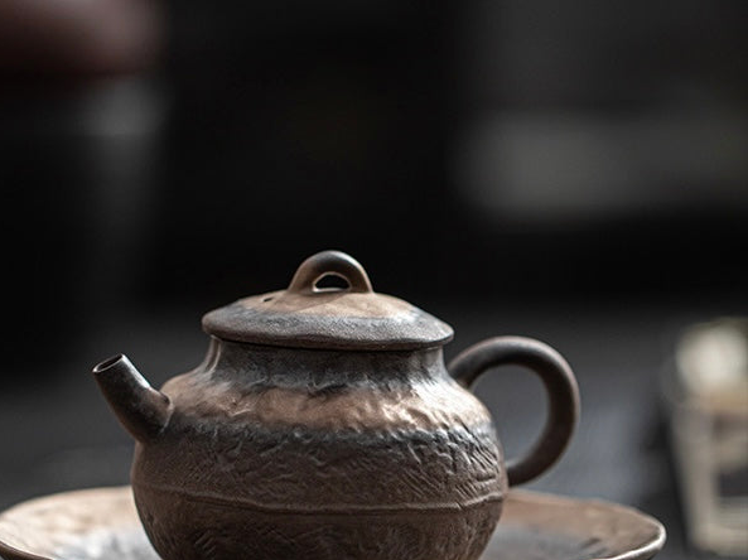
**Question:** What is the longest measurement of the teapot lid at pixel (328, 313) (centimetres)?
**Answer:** 6.1 cm or so.

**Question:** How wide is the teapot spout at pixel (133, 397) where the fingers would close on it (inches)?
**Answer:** Approximately 0.4 in.

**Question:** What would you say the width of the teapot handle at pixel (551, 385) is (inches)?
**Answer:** About 1.4 in across.

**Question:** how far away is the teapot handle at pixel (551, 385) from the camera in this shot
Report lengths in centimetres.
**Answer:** Depth: 75.0 cm.

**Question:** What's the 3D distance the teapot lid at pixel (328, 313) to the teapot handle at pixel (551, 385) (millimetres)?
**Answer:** About 76 mm apart.

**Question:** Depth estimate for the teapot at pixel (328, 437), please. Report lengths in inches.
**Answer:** The depth is 27.3 in.

